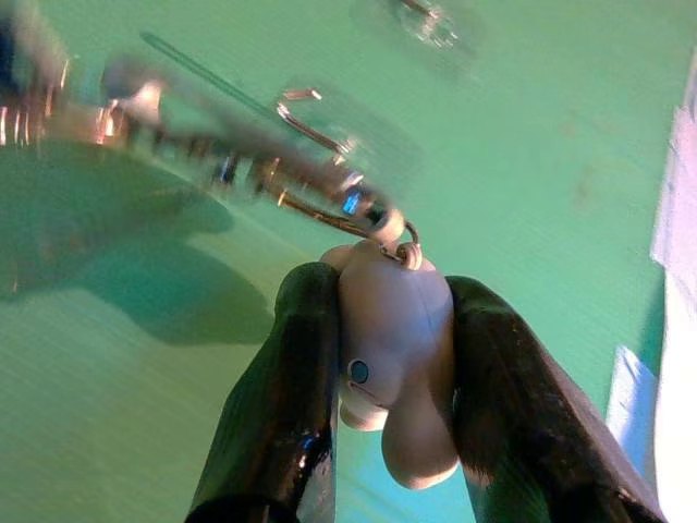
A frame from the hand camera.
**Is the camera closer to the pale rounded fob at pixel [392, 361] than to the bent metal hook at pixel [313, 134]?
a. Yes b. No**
a

